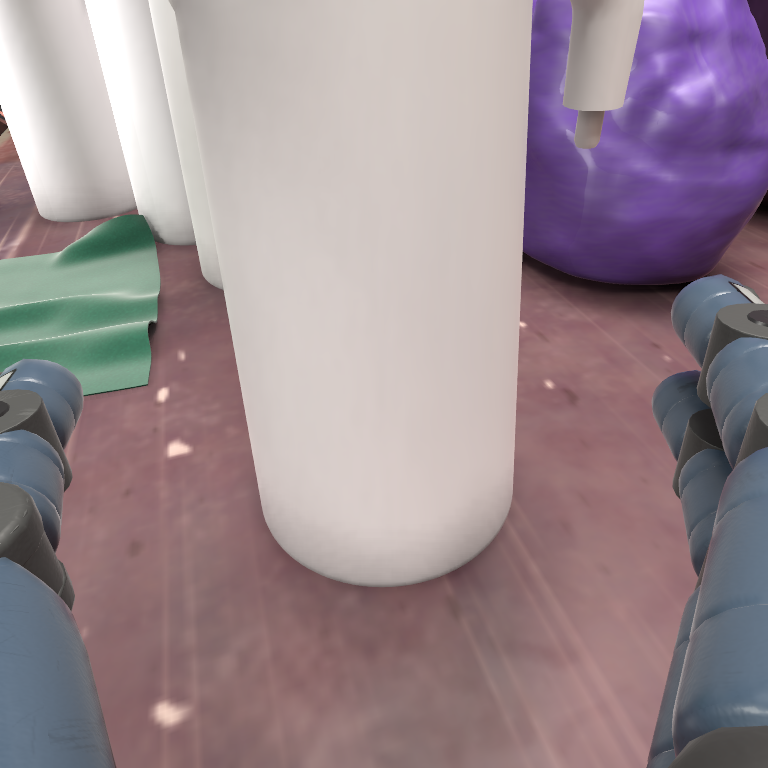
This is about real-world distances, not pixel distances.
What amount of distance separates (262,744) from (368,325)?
154mm

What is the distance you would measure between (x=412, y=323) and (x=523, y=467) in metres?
0.155

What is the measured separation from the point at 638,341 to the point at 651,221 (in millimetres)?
83

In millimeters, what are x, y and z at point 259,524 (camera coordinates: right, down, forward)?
(-62, 70, 278)

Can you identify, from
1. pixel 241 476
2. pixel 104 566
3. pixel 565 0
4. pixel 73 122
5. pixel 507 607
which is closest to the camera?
pixel 507 607

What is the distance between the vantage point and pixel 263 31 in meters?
0.134

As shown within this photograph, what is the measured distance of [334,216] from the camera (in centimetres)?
15.5

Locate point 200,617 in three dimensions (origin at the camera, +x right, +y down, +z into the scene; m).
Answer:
(-0.079, 0.100, 0.241)

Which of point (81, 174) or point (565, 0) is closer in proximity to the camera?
point (565, 0)

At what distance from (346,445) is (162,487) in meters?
0.148

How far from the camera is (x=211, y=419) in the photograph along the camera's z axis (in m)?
0.343

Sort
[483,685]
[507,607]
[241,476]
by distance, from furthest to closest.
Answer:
[241,476], [507,607], [483,685]

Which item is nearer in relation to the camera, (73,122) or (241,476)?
(241,476)

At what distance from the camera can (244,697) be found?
214 mm

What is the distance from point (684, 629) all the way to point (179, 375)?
35.6cm

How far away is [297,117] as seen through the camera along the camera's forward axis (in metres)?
0.142

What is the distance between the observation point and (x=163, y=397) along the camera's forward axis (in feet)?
1.191

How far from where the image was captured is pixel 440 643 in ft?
0.743

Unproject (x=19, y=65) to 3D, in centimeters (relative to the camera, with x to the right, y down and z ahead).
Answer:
(-34.7, -30.3, 53.5)

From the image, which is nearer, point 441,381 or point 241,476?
point 441,381

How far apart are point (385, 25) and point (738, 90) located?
33.2 centimetres

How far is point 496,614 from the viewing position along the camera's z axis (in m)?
0.235

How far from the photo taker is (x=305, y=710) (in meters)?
0.209
